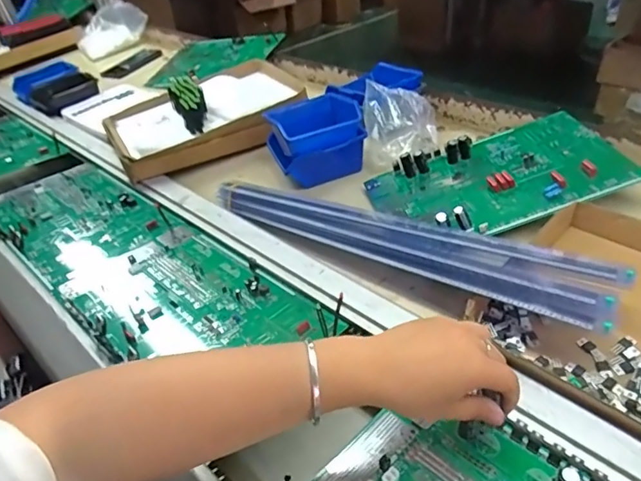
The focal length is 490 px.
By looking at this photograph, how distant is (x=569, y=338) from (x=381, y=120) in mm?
435

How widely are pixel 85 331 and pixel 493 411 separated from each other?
429 mm

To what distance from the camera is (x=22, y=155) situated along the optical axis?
1.02 m

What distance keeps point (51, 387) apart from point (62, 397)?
1.3cm

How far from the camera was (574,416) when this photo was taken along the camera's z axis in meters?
0.38

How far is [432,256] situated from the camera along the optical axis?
522mm

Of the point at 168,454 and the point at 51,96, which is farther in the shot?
the point at 51,96

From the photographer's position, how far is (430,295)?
1.753 feet

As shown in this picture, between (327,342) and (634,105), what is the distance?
263.0 cm

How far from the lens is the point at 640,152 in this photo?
0.64 metres

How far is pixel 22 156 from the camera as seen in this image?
3.311 ft

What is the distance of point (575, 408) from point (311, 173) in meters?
0.47

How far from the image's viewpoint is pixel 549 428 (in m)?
0.37

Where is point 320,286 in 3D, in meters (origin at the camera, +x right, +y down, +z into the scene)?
(0.000, 0.051, 0.543)

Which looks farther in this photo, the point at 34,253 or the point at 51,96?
the point at 51,96

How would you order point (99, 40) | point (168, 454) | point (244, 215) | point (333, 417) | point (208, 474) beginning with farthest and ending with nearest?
point (99, 40) > point (244, 215) > point (333, 417) > point (208, 474) > point (168, 454)

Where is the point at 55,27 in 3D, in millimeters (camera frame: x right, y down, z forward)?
(-887, -713, 1708)

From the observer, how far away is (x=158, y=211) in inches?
29.08

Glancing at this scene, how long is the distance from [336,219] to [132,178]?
38.9cm

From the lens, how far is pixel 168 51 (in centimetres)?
141.7

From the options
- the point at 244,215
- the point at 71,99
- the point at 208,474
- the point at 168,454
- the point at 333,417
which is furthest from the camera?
the point at 71,99

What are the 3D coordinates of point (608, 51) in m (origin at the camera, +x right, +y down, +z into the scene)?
(1.406, -0.924, 2.348)

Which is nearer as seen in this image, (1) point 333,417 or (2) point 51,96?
(1) point 333,417
